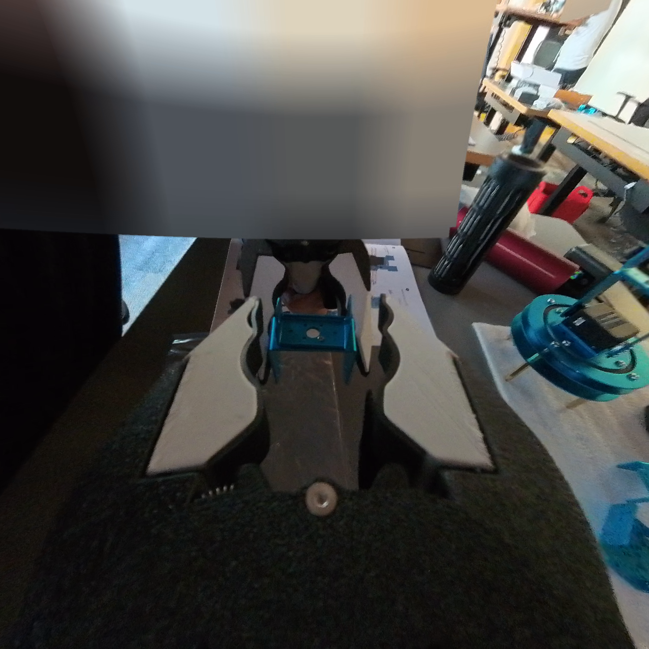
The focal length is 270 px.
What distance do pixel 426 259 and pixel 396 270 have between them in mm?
75

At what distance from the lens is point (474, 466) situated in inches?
2.40

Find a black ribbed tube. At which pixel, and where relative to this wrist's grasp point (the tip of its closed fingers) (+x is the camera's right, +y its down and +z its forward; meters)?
(488, 217), offset (0.201, -0.115, 0.181)

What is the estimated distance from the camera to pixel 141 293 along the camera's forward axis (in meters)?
1.308

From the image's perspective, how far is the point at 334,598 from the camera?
0.132ft

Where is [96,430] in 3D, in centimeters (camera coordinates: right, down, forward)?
(-19.9, 9.2, 23.8)

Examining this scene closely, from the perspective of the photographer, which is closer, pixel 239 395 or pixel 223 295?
pixel 239 395

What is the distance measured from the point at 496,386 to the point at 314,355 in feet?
0.721

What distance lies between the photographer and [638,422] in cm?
31.5

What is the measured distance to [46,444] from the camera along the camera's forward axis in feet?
0.744

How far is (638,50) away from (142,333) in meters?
7.408

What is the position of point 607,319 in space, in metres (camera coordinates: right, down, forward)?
(0.279, -0.005, 0.268)

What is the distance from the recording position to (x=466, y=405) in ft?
0.245

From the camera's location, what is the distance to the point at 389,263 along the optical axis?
1.460ft

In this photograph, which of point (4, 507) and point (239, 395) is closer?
point (239, 395)

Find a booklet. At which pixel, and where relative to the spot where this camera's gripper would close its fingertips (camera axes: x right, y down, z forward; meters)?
(397, 281), offset (0.113, -0.052, 0.271)

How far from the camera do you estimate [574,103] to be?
2.280 metres

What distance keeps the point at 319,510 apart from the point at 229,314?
314mm

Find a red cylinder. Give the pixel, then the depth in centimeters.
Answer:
(526, 256), 43.7 centimeters

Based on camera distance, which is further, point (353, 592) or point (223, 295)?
point (223, 295)
